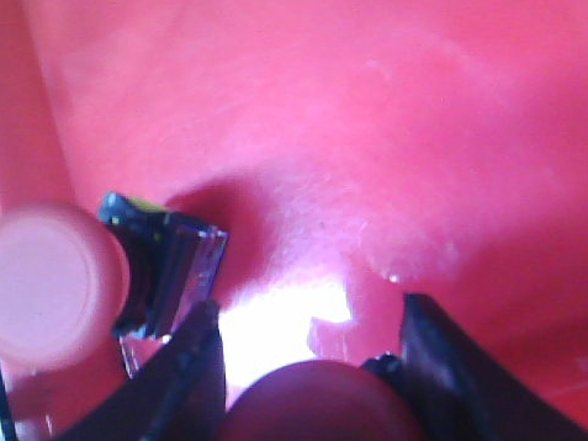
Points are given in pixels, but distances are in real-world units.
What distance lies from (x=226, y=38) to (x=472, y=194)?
0.103m

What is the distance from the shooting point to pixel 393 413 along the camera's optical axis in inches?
3.78

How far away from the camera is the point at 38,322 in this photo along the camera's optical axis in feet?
0.459

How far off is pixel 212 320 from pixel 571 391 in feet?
0.417

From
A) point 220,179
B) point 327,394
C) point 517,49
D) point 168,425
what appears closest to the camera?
point 168,425

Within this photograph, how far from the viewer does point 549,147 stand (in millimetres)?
189

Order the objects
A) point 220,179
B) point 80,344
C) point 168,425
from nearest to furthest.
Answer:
point 168,425 < point 80,344 < point 220,179

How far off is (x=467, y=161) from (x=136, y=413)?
0.145m

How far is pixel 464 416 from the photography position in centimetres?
7.7

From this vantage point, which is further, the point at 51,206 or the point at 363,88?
the point at 363,88

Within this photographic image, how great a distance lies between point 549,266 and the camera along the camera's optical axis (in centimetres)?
18.8

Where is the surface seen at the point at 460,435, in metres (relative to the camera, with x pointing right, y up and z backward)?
(0.021, -0.027, -0.079)

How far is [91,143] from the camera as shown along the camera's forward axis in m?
0.227

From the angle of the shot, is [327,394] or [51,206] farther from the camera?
[51,206]

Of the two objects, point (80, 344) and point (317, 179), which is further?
point (317, 179)

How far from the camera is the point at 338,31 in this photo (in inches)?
8.16

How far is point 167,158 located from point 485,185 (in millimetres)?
111

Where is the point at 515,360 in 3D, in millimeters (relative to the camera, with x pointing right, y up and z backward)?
(68, -43, -189)

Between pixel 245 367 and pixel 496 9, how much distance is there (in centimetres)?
14.6

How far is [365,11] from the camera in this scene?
0.673 feet

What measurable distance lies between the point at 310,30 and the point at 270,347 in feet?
0.362

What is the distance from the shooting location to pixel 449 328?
0.099m

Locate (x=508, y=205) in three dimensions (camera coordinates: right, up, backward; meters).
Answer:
(0.068, 0.005, -0.191)
